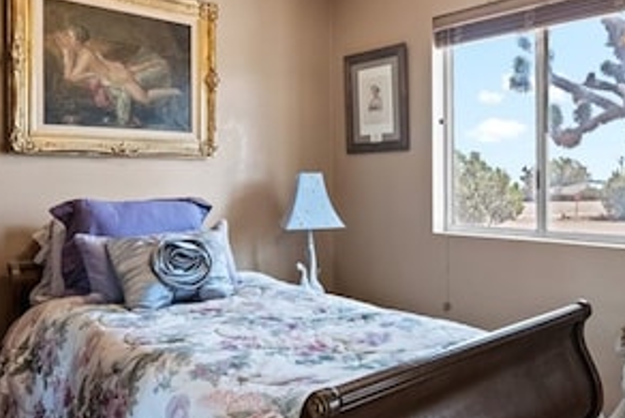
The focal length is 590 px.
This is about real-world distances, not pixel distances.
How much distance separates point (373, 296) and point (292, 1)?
1999 millimetres

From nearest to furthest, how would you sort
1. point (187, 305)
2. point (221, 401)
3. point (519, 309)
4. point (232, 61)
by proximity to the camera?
1. point (221, 401)
2. point (187, 305)
3. point (519, 309)
4. point (232, 61)

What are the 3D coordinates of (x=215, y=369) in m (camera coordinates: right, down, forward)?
(-0.25, 0.43, 1.67)

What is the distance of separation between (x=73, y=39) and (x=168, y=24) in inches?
20.1

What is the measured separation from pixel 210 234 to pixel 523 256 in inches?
61.7

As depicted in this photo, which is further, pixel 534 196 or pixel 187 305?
pixel 534 196

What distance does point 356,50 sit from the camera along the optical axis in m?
3.89

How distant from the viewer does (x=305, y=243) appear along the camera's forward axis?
3969mm

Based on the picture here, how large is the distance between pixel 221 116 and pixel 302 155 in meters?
0.65

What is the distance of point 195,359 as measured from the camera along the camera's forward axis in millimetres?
1749

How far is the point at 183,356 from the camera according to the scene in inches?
69.8

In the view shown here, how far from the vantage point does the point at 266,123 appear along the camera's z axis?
3.76m

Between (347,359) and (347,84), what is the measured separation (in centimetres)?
253

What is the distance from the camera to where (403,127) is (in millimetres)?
3574

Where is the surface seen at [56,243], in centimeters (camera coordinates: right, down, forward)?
(-111, 14, 275)

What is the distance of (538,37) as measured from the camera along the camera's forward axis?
9.71ft

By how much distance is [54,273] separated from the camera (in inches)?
107

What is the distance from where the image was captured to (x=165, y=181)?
334cm

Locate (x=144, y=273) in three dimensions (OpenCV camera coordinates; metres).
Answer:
(-0.66, 0.25, 2.47)

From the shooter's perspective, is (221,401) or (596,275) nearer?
(221,401)

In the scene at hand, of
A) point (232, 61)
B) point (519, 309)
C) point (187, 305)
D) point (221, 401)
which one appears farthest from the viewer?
point (232, 61)

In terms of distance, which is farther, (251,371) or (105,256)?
(105,256)

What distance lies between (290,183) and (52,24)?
1.65m
